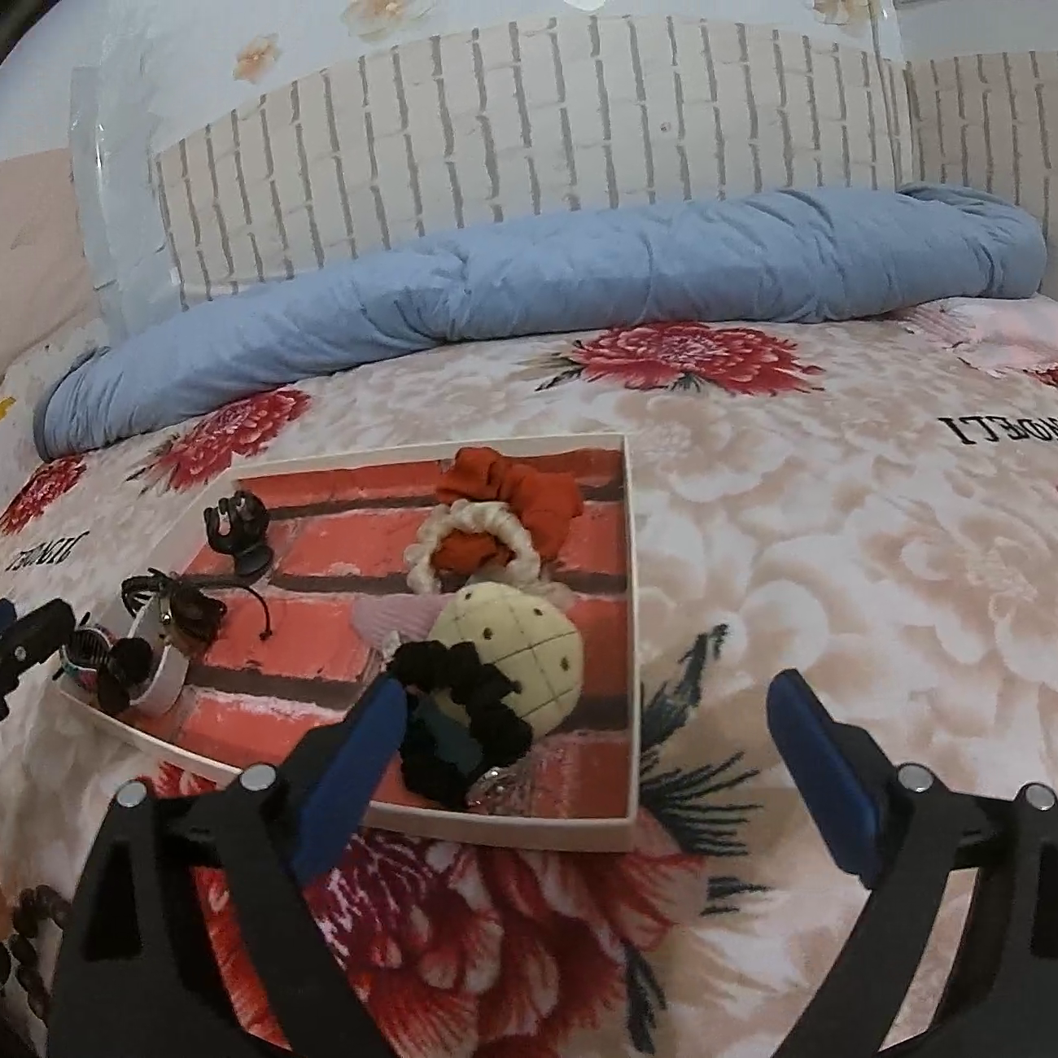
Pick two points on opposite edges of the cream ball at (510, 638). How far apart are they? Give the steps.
True span ≈ 6.1 cm
Opposite edges: (459, 590), (577, 701)
Span in pixels = √((577 - 459)² + (701 - 590)²) = 162 px
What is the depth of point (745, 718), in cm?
18.5
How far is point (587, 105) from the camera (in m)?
0.740
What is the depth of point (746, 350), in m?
0.517
